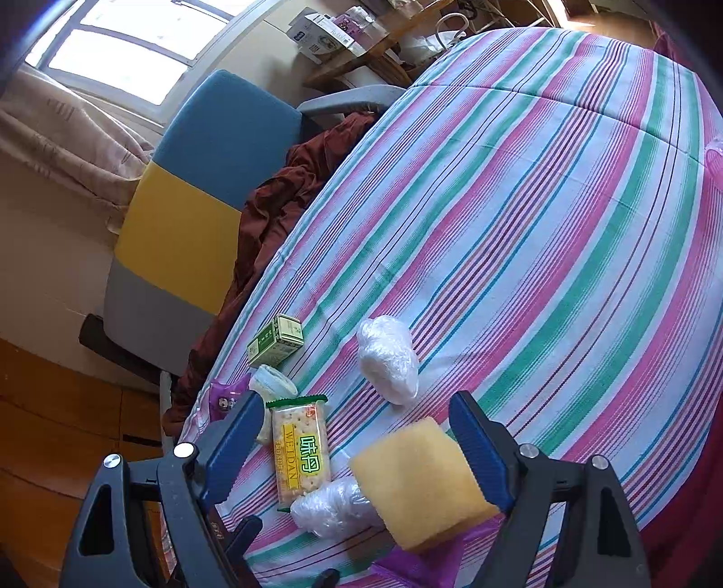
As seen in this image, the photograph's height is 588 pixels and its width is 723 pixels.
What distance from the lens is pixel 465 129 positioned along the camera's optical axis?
8.78 inches

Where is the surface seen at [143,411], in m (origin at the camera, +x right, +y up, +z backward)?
(-1.192, -0.544, -1.147)

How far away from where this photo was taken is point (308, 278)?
0.320m

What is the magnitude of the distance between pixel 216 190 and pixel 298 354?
71.6cm

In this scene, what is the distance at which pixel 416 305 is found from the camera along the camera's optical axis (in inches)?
8.26

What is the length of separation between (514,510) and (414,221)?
231 millimetres

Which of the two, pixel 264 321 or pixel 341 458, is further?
pixel 264 321

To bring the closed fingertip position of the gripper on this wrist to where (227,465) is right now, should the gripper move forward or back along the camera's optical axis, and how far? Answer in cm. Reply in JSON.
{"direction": "back", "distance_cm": 5.6}

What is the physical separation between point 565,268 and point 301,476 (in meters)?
0.250

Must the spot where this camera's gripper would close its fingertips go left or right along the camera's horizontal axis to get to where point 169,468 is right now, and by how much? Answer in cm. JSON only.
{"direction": "left", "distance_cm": 5.5}

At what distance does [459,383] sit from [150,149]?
3.948ft

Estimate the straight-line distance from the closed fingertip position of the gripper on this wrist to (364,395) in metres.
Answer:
0.091

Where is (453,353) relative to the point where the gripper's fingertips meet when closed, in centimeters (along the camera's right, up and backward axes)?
(6.4, 1.1, -4.7)

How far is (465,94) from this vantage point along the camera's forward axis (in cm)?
23.5

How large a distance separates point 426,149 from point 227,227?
0.740m

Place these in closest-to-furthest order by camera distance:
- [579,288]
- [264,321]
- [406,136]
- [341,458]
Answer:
1. [579,288]
2. [341,458]
3. [406,136]
4. [264,321]

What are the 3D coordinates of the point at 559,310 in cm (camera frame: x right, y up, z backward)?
(12.1, 0.3, -13.3)

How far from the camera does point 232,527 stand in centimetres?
28.8

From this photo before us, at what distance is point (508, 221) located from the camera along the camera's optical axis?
0.562 ft

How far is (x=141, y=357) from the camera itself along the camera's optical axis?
3.003 feet

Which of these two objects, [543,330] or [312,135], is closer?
[543,330]

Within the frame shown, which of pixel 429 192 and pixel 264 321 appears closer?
pixel 429 192

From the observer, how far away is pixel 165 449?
715 millimetres

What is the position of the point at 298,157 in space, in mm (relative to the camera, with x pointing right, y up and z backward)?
(-124, 341, -524)

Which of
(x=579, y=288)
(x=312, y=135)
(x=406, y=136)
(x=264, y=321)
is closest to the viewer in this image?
(x=579, y=288)

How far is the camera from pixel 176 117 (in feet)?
1.910

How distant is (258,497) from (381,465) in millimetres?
234
